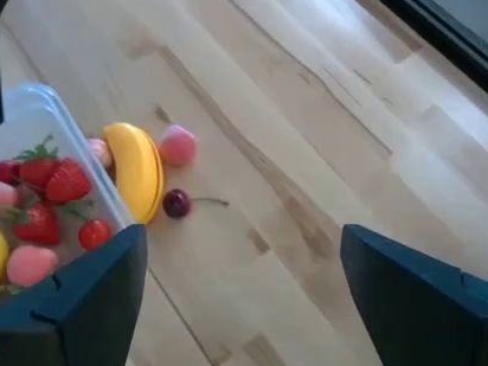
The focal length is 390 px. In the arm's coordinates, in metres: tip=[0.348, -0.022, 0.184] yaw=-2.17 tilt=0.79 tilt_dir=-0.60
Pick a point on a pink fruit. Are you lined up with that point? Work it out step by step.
Pink fruit: at (179, 145)
Going straight down, the gripper lands at: (233, 309)
Error right in the picture ≈ -0.043 m
Error up in the picture ≈ 0.125 m
Picture right, in the arm's axes = (cos(yaw), sin(yaw)) = (cos(-2.17), sin(-2.17)) = (-0.564, -0.826)
Picture up, in the arm's axes = (-sin(yaw), cos(yaw)) = (0.826, -0.564)
Move = error right · picture right + error up · picture up = -0.043 · (-0.564, -0.826) + 0.125 · (0.826, -0.564) = (0.128, -0.035) m
Target = tip + move = (0.348, -0.022) + (0.128, -0.035) = (0.476, -0.057) m
Length of the move = √(0.128² + (-0.035)²) = 0.133 m
Lined up (within 0.02 m)? 0.133 ≥ 0.02, so no
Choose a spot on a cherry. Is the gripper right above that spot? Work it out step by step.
Cherry: at (177, 204)
Going straight down, the gripper lands at: (233, 309)
Error right in the picture ≈ -0.043 m
Error up in the picture ≈ 0.076 m
Picture right, in the arm's axes = (cos(yaw), sin(yaw)) = (cos(-2.17), sin(-2.17)) = (-0.564, -0.826)
Picture up, in the arm's axes = (-sin(yaw), cos(yaw)) = (0.826, -0.564)
Move = error right · picture right + error up · picture up = -0.043 · (-0.564, -0.826) + 0.076 · (0.826, -0.564) = (0.087, -0.007) m
Target = tip + move = (0.348, -0.022) + (0.087, -0.007) = (0.435, -0.029) m
Length of the move = √(0.087² + (-0.007)²) = 0.087 m
Lined up (within 0.02 m)? 0.087 ≥ 0.02, so no
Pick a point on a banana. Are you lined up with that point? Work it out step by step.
Banana: at (137, 169)
Going straight down, the gripper lands at: (233, 309)
Error right in the picture ≈ -0.073 m
Error up in the picture ≈ 0.100 m
Picture right, in the arm's axes = (cos(yaw), sin(yaw)) = (cos(-2.17), sin(-2.17)) = (-0.564, -0.826)
Picture up, in the arm's axes = (-sin(yaw), cos(yaw)) = (0.826, -0.564)
Move = error right · picture right + error up · picture up = -0.073 · (-0.564, -0.826) + 0.100 · (0.826, -0.564) = (0.124, 0.004) m
Target = tip + move = (0.348, -0.022) + (0.124, 0.004) = (0.472, -0.018) m
Length of the move = √(0.124² + 0.004²) = 0.124 m
Lined up (within 0.02 m)? 0.124 ≥ 0.02, so no
